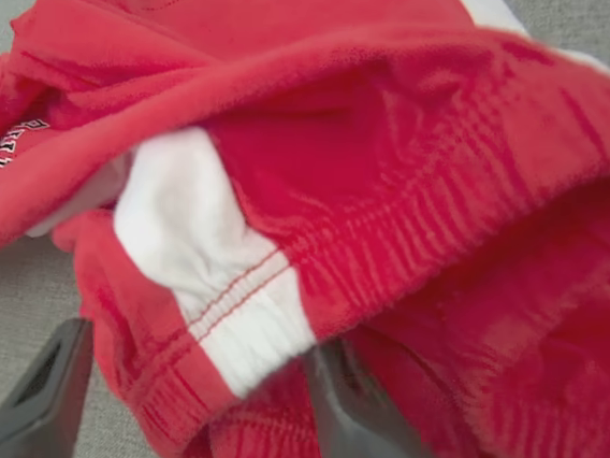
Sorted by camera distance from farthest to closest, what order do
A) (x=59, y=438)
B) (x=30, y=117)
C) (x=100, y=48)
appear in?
(x=30, y=117) → (x=100, y=48) → (x=59, y=438)

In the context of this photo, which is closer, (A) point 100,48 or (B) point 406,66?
(B) point 406,66

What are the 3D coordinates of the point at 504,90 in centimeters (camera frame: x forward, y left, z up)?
(8.1, -2.7, 1.9)

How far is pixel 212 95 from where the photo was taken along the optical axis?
9.3 cm

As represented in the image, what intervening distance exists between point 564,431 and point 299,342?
0.166ft

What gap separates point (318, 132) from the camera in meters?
0.097

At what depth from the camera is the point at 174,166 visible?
0.094 meters

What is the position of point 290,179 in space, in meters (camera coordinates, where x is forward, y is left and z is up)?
(0.095, 0.003, 0.009)

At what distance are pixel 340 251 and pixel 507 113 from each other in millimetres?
31

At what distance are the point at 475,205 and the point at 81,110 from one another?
14.5cm

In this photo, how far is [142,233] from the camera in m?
0.090

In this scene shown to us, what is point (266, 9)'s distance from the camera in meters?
0.211

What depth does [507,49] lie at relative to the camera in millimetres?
83

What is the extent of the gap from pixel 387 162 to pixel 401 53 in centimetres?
1.7

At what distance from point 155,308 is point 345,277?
0.113 feet

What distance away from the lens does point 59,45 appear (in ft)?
0.542

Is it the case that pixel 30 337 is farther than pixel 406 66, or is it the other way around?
pixel 30 337

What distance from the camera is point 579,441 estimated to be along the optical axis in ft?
0.318

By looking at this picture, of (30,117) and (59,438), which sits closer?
(59,438)

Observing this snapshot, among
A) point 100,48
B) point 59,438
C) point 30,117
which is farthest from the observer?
point 30,117

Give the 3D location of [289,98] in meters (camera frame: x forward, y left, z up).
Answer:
(0.093, 0.003, 0.022)

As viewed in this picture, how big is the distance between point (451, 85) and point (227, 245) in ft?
0.138

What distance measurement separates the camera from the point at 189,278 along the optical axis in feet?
0.295
